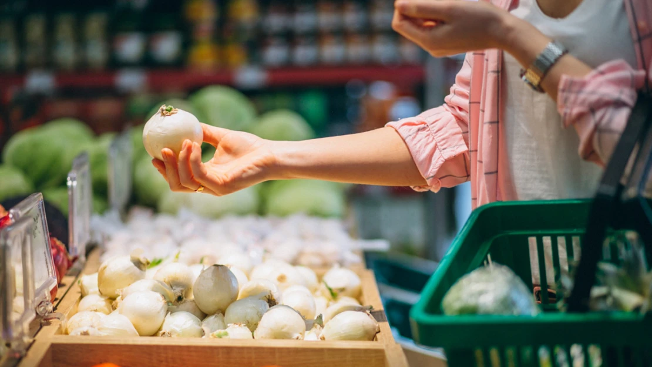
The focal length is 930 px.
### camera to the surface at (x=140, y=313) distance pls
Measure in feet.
4.2 ft.

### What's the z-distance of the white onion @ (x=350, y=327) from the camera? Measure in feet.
4.2 ft.

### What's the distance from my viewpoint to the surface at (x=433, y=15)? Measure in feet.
3.5 ft.

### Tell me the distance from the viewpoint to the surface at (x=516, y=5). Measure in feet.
4.0 ft.

